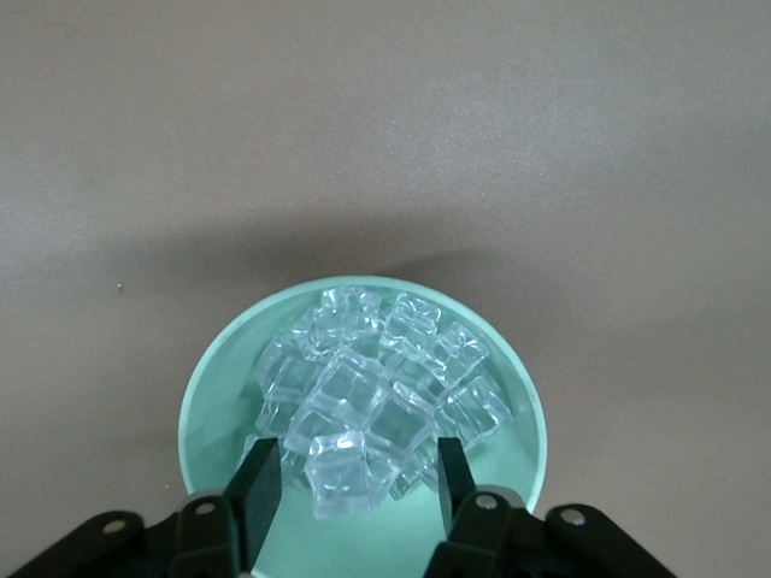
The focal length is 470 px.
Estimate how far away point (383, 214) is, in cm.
20.4
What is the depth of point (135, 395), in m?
0.227
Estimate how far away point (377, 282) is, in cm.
16.2
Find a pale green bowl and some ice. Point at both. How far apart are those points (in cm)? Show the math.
Pale green bowl: pixel (392, 541), depth ≈ 20.1 cm
Ice: pixel (407, 334), depth ≈ 18.2 cm
Difference in the image plane ≈ 9.2 cm
Depth difference = 20.1 - 18.2 = 1.9 cm
Total distance = √(difference in the image plane² + depth difference²) = √(9.2² + 1.9²) = 9.4 cm
